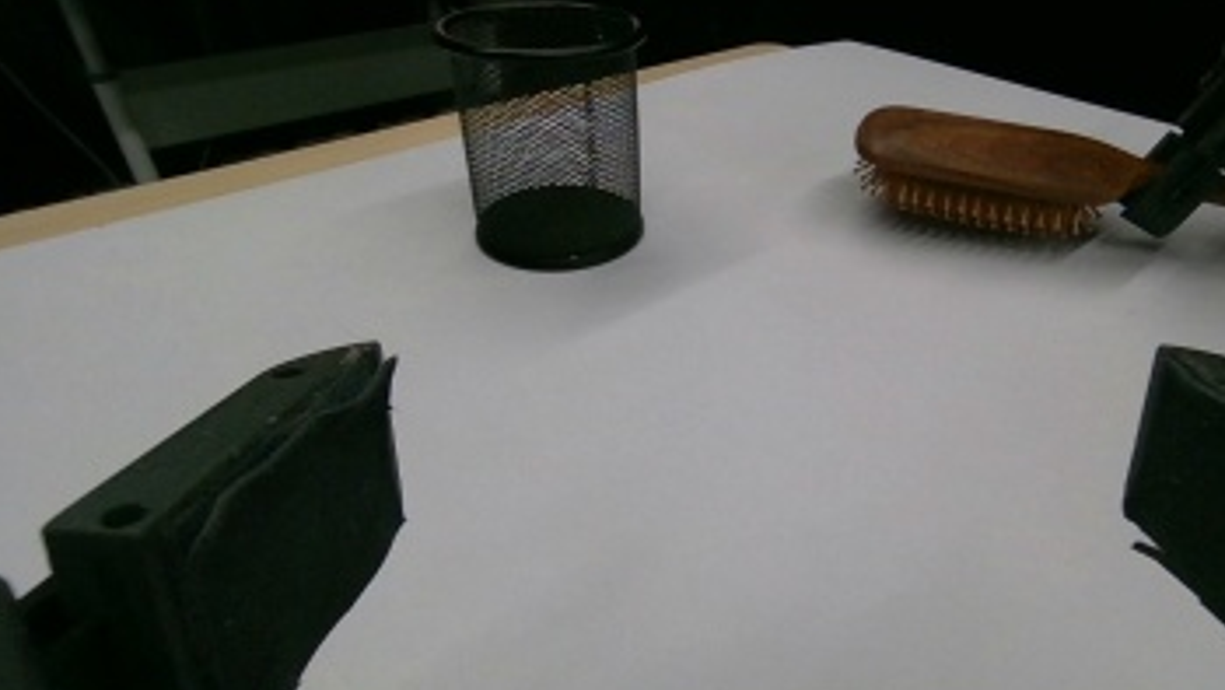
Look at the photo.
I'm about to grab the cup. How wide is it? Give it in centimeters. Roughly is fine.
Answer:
8 cm
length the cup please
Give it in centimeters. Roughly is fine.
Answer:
12 cm
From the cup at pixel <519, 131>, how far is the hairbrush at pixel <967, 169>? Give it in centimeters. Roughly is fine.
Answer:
21 cm
